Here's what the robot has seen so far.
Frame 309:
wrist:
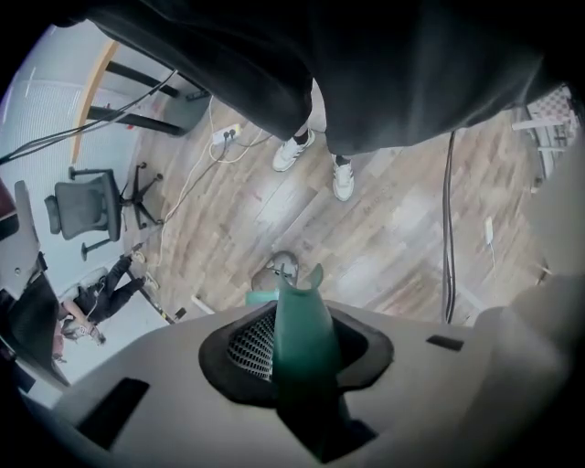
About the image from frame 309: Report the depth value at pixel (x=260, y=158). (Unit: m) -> 0.735 metres.
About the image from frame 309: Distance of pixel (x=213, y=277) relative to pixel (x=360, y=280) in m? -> 1.145 metres.
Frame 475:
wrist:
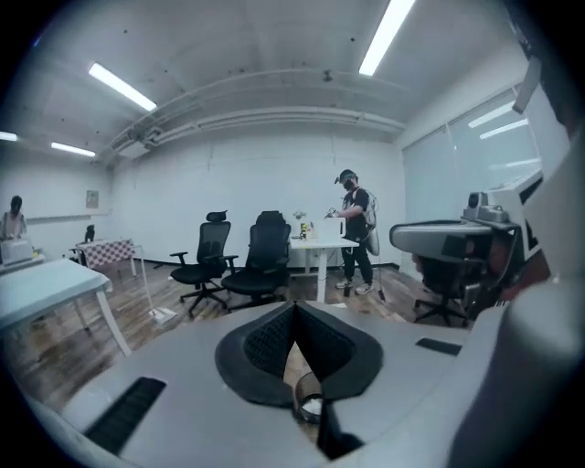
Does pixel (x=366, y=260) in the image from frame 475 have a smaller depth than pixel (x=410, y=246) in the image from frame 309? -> No.
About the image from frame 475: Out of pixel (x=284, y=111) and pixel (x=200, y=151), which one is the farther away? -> Pixel (x=200, y=151).
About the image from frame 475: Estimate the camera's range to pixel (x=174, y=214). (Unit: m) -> 2.415 metres.
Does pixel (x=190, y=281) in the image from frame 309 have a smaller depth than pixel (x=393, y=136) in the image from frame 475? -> Yes.
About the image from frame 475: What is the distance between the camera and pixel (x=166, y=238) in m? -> 2.462 metres.
